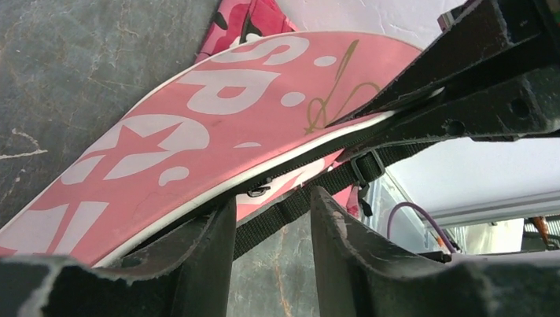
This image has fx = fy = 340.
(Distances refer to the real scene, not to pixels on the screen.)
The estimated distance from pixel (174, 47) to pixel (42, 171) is 19.0 cm.
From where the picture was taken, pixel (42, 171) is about 24.3 cm away.
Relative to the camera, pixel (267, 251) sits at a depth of 39.3 cm.
